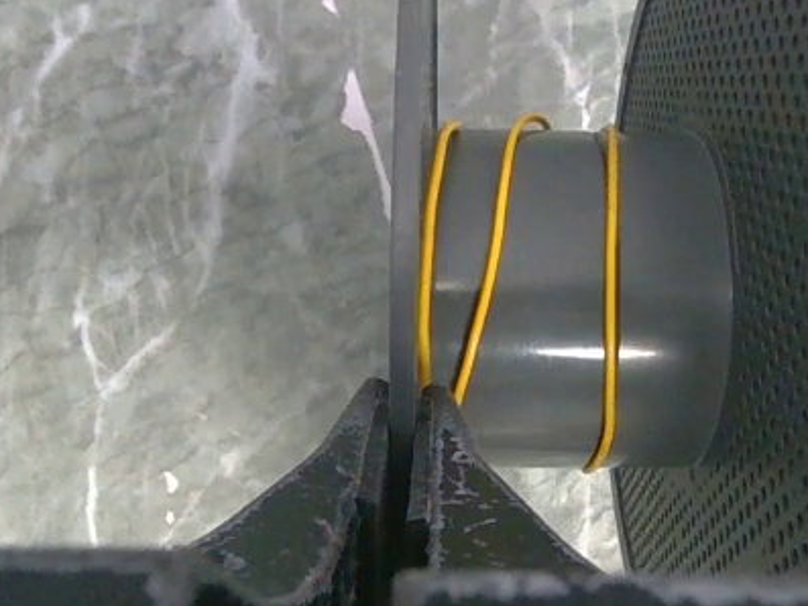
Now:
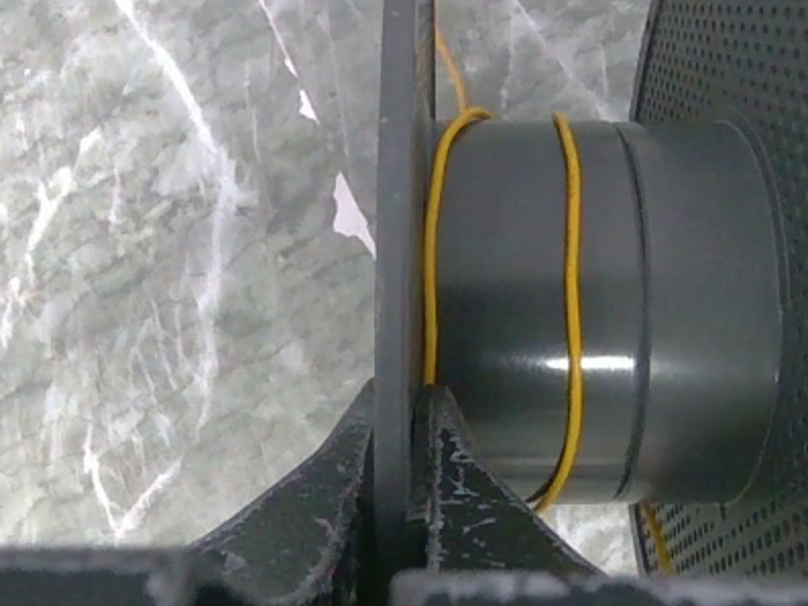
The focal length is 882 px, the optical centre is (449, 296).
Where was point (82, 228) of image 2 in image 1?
[97, 72]
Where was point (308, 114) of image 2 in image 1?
[329, 7]
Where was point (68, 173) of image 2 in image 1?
[88, 11]
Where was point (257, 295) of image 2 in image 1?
[266, 172]
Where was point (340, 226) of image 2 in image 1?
[347, 120]
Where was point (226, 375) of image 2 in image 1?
[229, 245]
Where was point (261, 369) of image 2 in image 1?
[262, 243]
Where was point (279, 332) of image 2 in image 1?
[283, 210]
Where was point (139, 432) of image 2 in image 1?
[136, 291]
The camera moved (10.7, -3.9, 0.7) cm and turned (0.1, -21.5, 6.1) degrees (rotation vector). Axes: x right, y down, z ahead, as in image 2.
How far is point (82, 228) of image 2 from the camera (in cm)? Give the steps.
Match in image 1: (97, 72)
Lens distortion: small
With the camera's turn undone = (97, 72) rotated by (-0.1, 21.5, -6.1) degrees = (425, 109)
Disparity in x = 425 - 82 = 343 px
Pixels from centre = 425 - 449 = -24 px
Depth = (focal length * move right - pixels from centre * move ahead) / disparity = (882 * 10.7 - (-24) * 0.7) / 343 = (9437.4 - (-16.8)) / 343 = 9454.2 / 343 = 27.6 cm
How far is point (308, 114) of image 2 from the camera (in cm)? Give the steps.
Match in image 1: (329, 7)
Lens distortion: small
With the camera's turn undone = (329, 7) rotated by (-0.1, 21.5, -6.1) degrees = (633, 1)
Disparity in x = 633 - 308 = 325 px
Pixels from centre = 633 - 449 = 184 px
Depth = (focal length * move right - pixels from centre * move ahead) / disparity = (882 * 10.7 - 184 * 0.7) / 325 = (9437.4 - 128.8) / 325 = 9308.6 / 325 = 28.6 cm
